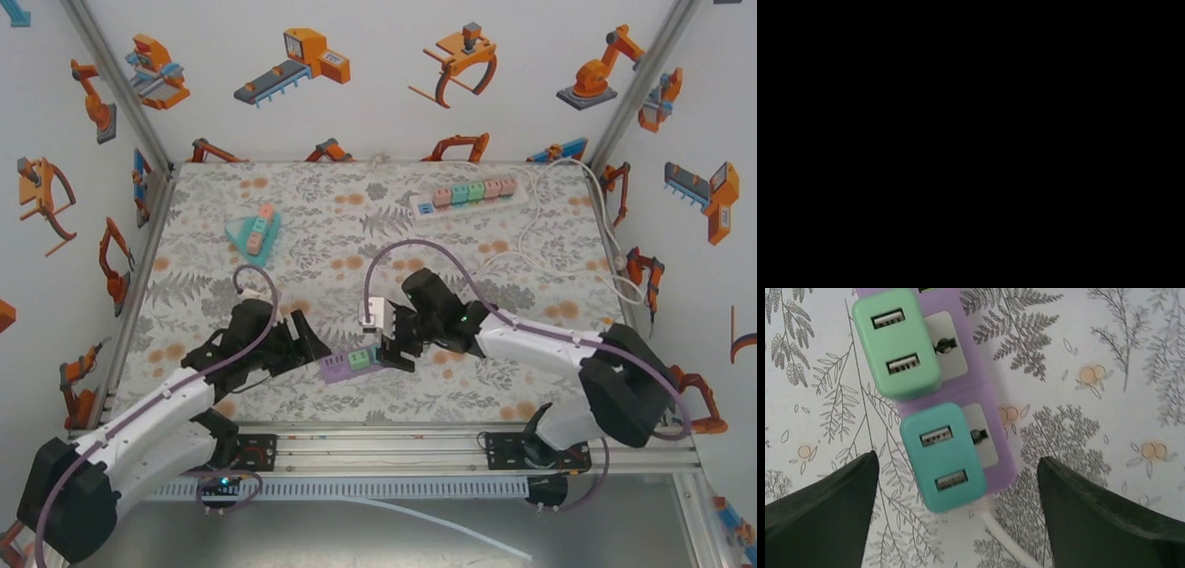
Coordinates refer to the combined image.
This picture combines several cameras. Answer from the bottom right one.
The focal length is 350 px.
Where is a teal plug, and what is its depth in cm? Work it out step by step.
Pixel: (941, 459)
Opposite edges: (928, 409), (960, 506)
Apparent size = sqrt((960 - 928)^2 + (506 - 409)^2) = 102 px
True size: about 4.3 cm
Distance = focal length * true size / apparent size = 350 * 4.3 / 102 = 14.8 cm
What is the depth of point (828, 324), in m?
0.20
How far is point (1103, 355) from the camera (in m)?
0.21
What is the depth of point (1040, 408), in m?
0.21
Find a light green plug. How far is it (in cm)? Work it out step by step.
Pixel: (893, 344)
Opposite edges: (880, 292), (915, 398)
Apparent size = sqrt((915 - 880)^2 + (398 - 292)^2) = 112 px
True size: about 4.2 cm
Distance = focal length * true size / apparent size = 350 * 4.2 / 112 = 13.1 cm
